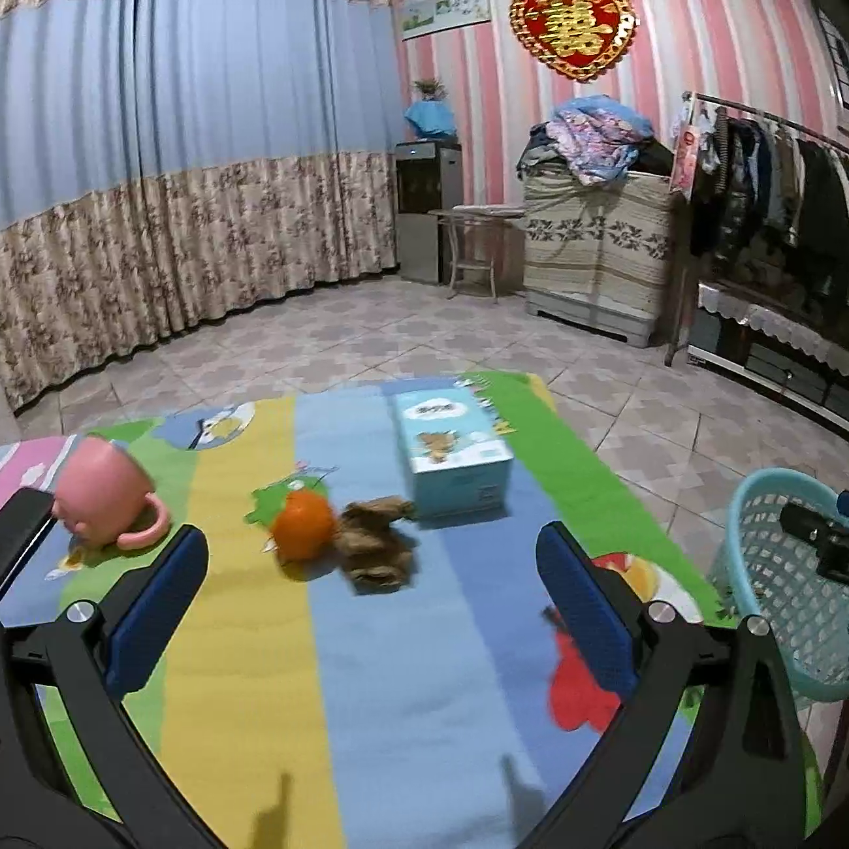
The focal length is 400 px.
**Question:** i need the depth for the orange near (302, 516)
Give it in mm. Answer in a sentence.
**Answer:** The camera sees the orange near (302, 516) at a depth of 251 mm.

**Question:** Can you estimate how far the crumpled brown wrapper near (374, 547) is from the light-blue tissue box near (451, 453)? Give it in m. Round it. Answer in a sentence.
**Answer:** Measured in 3D, the distance from the light-blue tissue box near (451, 453) to the crumpled brown wrapper near (374, 547) is 0.09 m.

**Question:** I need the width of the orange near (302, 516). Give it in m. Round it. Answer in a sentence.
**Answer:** The real-world width of the orange near (302, 516) is close to 0.04 m.

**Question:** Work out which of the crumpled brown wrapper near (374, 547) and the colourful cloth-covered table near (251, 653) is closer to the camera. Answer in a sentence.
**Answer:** Between the crumpled brown wrapper near (374, 547) and the colourful cloth-covered table near (251, 653), the one that comes first in depth is the colourful cloth-covered table.

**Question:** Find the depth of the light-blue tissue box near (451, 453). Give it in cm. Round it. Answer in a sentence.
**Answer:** The depth of the light-blue tissue box near (451, 453) is 28 cm.

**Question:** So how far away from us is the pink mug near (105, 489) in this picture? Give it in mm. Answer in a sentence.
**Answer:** The pink mug near (105, 489) is at a depth of 256 mm.

